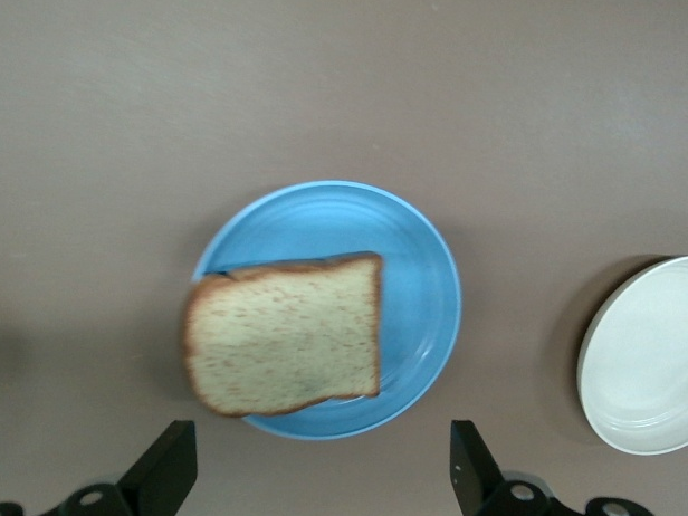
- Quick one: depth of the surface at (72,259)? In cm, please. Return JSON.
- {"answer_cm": 29}
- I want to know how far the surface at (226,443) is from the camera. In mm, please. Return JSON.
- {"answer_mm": 345}
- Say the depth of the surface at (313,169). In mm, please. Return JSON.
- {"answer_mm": 310}
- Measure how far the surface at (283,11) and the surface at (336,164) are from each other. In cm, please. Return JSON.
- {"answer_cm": 10}
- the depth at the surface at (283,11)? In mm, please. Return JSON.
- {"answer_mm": 284}
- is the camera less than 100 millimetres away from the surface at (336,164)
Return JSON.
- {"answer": false}
